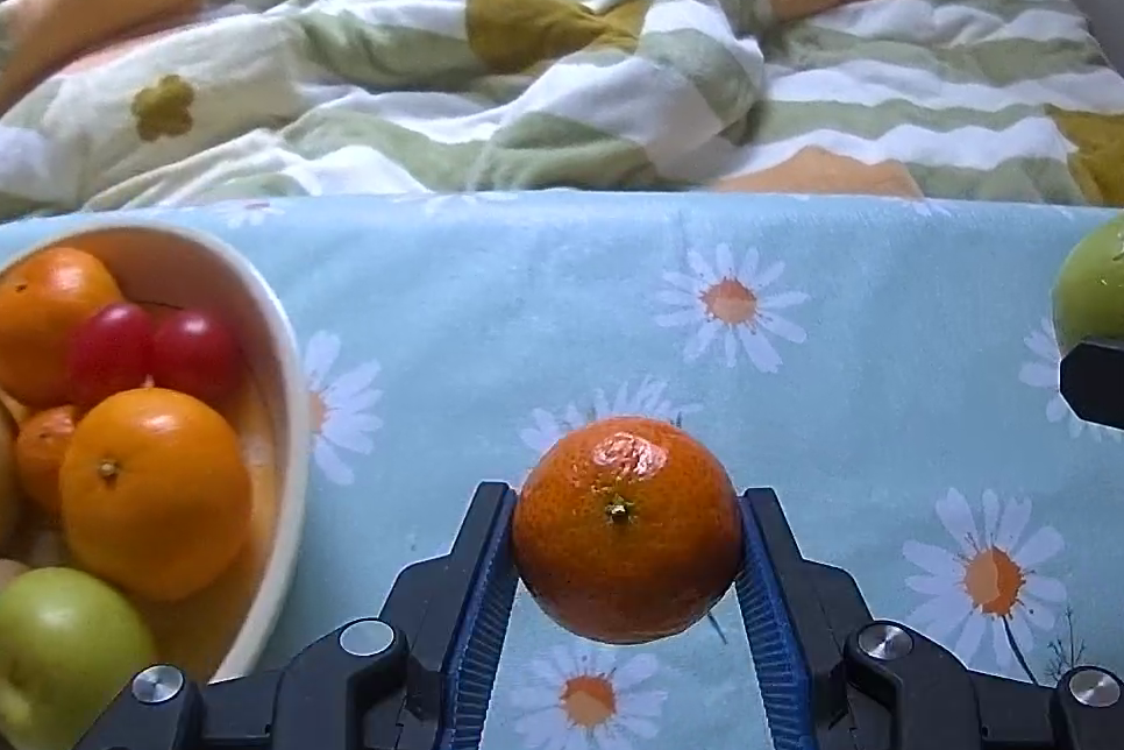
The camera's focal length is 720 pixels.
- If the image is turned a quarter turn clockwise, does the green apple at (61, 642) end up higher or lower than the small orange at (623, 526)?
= higher
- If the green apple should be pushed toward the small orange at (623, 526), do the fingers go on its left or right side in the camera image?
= left
